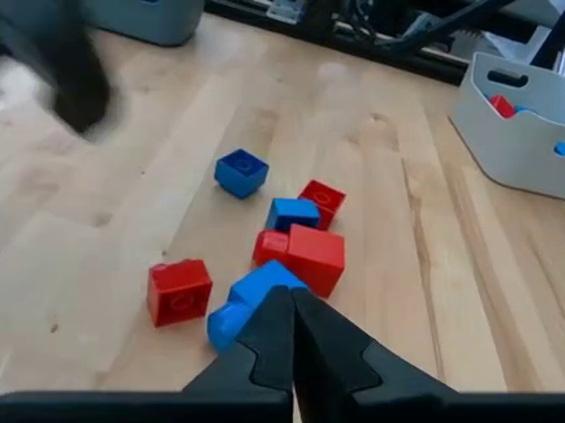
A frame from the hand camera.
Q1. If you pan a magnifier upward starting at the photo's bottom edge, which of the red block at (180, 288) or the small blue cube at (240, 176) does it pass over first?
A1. The red block.

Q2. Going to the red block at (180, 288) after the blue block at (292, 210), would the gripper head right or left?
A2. Left.

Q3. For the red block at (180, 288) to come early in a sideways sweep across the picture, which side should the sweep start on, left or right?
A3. Left.

